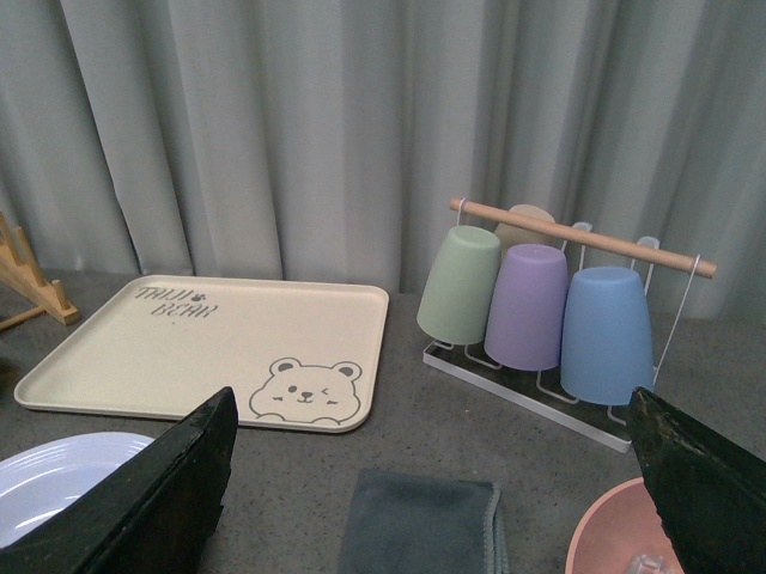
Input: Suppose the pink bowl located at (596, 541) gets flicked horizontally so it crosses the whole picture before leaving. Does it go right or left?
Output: left
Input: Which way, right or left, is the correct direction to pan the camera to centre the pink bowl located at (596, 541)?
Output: right
